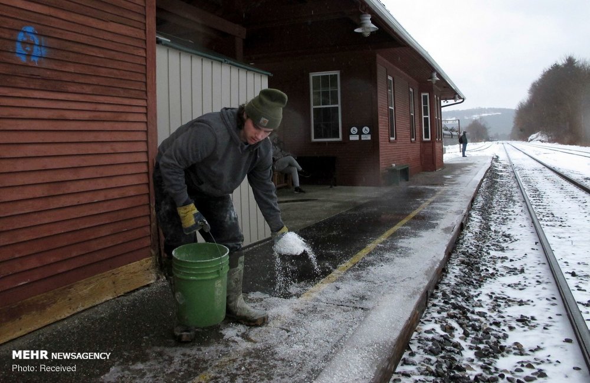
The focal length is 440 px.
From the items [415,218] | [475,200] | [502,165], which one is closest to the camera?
[415,218]

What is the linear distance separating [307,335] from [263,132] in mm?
1429

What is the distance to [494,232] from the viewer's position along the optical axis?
23.9ft

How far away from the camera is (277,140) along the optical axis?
1223 cm

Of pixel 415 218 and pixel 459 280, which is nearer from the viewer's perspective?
pixel 459 280

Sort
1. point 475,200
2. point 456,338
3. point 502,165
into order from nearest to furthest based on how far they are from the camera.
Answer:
point 456,338 → point 475,200 → point 502,165

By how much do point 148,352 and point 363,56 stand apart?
11.0 meters

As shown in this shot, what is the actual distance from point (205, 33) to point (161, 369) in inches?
331

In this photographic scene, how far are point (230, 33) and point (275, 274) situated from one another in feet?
14.9

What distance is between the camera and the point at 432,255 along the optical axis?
5.00 m

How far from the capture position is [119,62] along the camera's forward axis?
360 cm

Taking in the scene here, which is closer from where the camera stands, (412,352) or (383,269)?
(412,352)

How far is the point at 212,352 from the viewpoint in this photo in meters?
2.80

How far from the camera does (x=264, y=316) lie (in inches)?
127

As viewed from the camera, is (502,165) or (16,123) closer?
(16,123)

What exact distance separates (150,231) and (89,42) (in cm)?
166

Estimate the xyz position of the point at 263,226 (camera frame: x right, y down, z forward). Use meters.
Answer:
(-0.43, 0.47, 5.95)

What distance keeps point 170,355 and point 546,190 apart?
41.5ft

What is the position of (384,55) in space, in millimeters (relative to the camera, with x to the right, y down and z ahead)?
(2595, -3956, 12711)

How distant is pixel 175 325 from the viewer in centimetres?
301

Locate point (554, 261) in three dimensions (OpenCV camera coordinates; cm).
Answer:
(310, 83, 521)

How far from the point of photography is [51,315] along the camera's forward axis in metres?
3.13

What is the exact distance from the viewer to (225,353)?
2.79m
